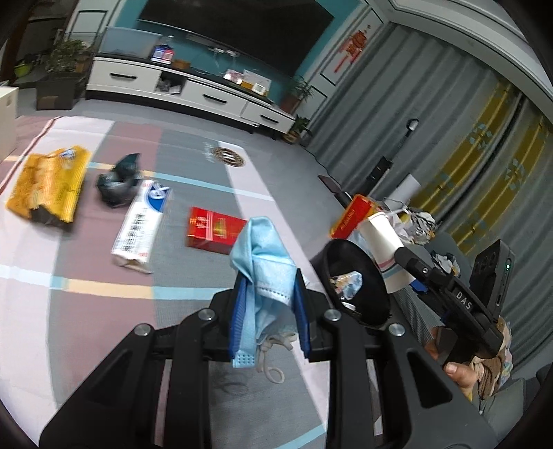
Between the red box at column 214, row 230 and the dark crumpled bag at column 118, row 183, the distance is 14.3 cm.
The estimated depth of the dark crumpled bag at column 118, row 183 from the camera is 20.9 cm.
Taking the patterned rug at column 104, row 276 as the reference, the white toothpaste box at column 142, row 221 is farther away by 5.1 cm.
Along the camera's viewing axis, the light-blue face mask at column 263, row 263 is 11.3 cm out.
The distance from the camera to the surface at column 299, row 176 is 185.4 cm.
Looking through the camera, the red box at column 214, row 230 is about 27.6 cm away.
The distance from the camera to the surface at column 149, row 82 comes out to 119.1 cm.
